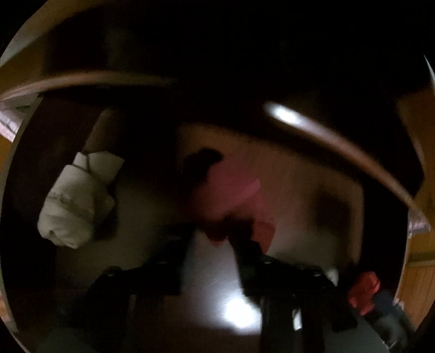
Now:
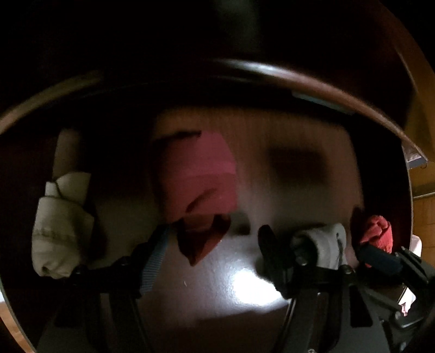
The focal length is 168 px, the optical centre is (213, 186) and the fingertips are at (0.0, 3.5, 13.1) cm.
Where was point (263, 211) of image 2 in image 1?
[280, 238]
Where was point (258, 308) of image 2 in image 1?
[235, 329]
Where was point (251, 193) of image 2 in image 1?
[273, 219]
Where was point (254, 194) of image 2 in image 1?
[276, 221]
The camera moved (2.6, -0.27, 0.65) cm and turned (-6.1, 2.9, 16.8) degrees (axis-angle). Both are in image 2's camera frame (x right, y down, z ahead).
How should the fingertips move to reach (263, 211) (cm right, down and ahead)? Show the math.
Match in image 1: (280, 238)
Lens distortion: too large to triangulate
Estimated depth: about 15.9 cm
Right of the camera: about 4.9 cm
Down from the camera: about 2.5 cm
From the fingertips = (right, down, depth) - fingertips = (4.9, 2.5, 15.9) - (0.0, 3.5, 13.1) = (4.9, -1.0, 2.8) cm
Is that point where the fingertips would close? no
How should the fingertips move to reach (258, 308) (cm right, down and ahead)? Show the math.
Match in image 1: (235, 329)
Lens distortion: too large to triangulate
Estimated depth: about 15.2 cm
Right of the camera: about 5.2 cm
Down from the camera: about 14.3 cm
From the fingertips = (right, down, depth) - fingertips = (5.2, 14.3, 15.2) - (0.0, 3.5, 13.1) = (5.2, 10.8, 2.1) cm
Is that point where the fingertips would close? no
